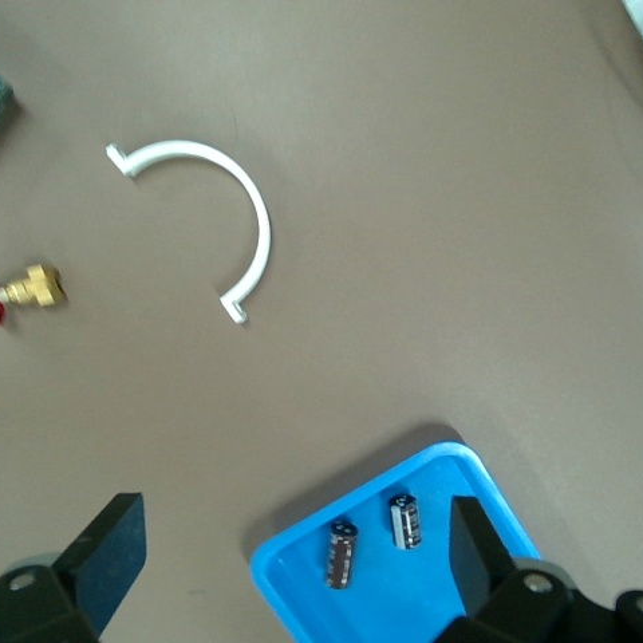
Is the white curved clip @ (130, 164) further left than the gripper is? yes
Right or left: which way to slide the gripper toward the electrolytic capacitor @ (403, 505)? Right, as far as I can tell.
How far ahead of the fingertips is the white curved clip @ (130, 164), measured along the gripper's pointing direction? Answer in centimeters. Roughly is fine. Around 33 cm forward.
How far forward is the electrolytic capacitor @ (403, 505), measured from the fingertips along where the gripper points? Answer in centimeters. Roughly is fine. Approx. 35 cm.
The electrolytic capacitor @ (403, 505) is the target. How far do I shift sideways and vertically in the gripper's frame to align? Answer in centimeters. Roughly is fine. It's 9 cm right and 15 cm down in the gripper's frame.
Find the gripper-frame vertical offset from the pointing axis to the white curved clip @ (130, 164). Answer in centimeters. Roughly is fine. For the arm to point straight at the white curved clip @ (130, 164), its up/down shift in the gripper's own frame is 18 cm up.
